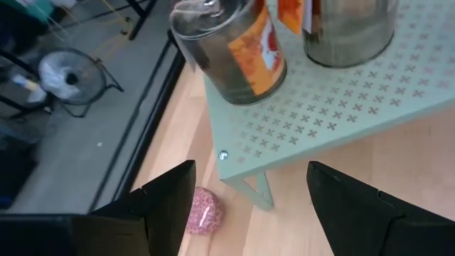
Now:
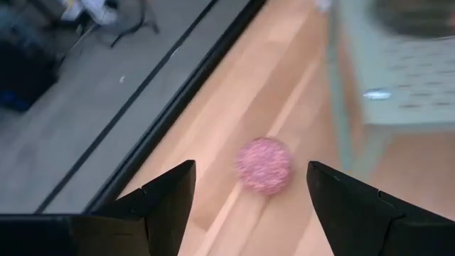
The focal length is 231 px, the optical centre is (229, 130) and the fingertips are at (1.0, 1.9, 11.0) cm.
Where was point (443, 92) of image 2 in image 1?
[259, 145]
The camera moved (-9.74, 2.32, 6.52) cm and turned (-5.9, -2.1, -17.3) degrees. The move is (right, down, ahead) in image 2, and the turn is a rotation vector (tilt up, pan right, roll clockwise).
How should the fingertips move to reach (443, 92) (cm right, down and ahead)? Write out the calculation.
Match in image 1: (259, 145)
Lens distortion: small
Corrected for the turn = (259, 145) rotated by (5.9, 2.1, 17.3) degrees = (265, 131)
Parallax in x = 265 − 443 = -178 px
Pixels from centre = 265 − 229 = 36 px
Depth = (focal length × move right − pixels from centre × move ahead) ÷ parallax = (231 × (-9.74) − 36 × 6.52) ÷ (-178) = (-2249.94 − 234.72) ÷ (-178) = -2484.66 ÷ (-178) = 14.0 cm
Right of the camera = (x − centre x) × depth ÷ focal length = (443 − 229) × 14.0 ÷ 231 = 13.0 cm
Down from the camera = (y − centre y) × depth ÷ focal length = (92 − 130) × 14.0 ÷ 231 = -2.3 cm
From the fingertips = (right, down, depth) − fingertips = (13.0, -2.3, 14.0) − (1.0, 1.9, 11.0) = (12.0, -4.2, 3.0) cm
Would the fingertips close on that exact spot? no
